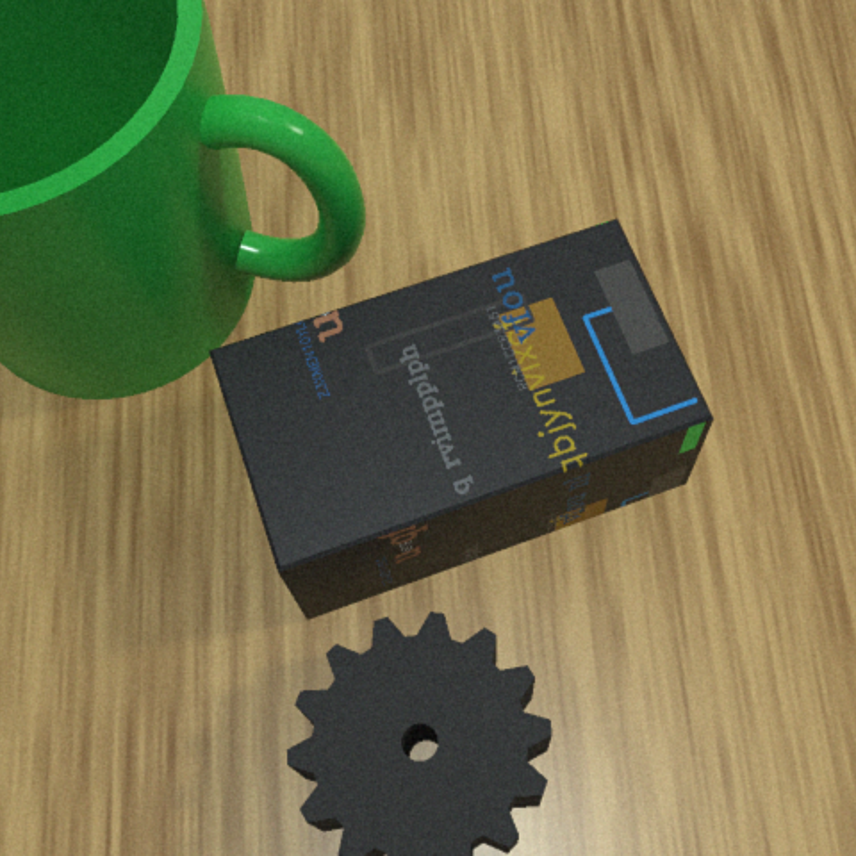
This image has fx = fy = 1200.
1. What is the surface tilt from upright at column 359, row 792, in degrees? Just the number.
90
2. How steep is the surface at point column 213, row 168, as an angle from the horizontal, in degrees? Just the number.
86
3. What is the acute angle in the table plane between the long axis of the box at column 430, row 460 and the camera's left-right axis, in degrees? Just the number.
19
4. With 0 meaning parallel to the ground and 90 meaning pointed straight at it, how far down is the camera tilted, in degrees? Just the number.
67
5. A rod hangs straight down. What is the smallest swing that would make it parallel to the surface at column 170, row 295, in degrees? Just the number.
5
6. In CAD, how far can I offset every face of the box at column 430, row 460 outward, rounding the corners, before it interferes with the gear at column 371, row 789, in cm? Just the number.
1
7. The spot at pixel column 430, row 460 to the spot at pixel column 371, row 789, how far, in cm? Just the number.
6
